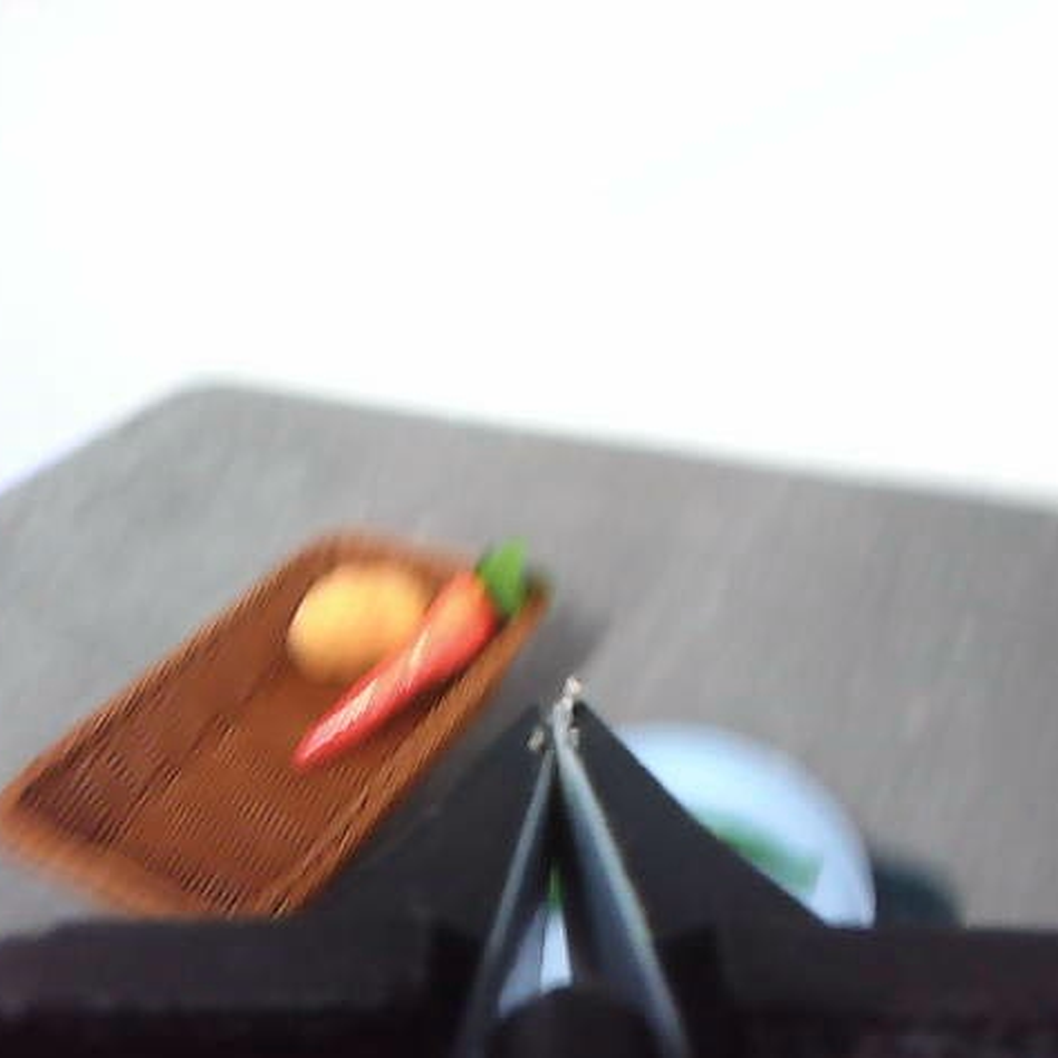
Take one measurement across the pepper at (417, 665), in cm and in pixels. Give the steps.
Actual size ~ 16.5 cm
Edge pixels: (334, 755), (523, 553)
Size in pixels = sqrt((523 - 334)**2 + (755 - 553)**2) = 277 px
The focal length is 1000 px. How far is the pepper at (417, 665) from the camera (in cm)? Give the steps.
Distance = focal length * actual size / size in pixels = 1000 * 16.5 / 277 = 59.6 cm
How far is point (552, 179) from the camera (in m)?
0.83
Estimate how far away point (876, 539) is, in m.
0.76
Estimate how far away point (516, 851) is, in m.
0.09
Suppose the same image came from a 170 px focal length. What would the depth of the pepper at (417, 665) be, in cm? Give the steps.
Distance = focal length * actual size / size in pixels = 170 * 16.5 / 277 = 10.1 cm
